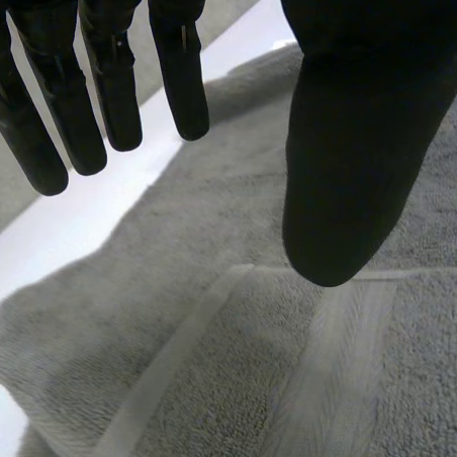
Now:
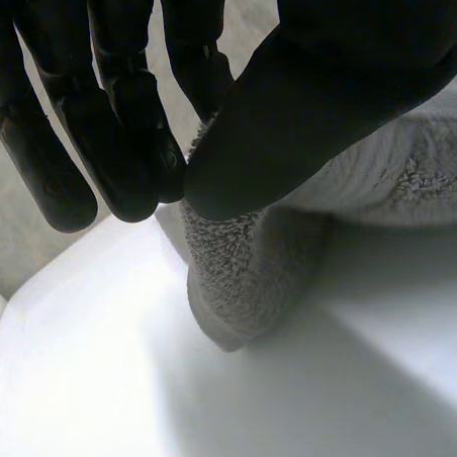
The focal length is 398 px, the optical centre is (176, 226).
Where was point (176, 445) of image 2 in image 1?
out of view
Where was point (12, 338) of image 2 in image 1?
out of view
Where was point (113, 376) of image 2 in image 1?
out of view
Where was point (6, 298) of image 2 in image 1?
out of view
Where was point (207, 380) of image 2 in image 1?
out of view
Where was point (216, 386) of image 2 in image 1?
out of view
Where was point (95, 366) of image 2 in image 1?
out of view
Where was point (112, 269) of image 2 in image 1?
out of view
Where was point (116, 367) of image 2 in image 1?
out of view
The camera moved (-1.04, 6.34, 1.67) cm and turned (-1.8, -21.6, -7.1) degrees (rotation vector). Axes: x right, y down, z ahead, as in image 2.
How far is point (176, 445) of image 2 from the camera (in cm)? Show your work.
Match in image 1: out of view, so can't triangulate
Depth by eye ≈ 18.2 cm
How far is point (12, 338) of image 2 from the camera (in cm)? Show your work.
Match in image 1: out of view, so can't triangulate
Depth by eye ≈ 46.8 cm
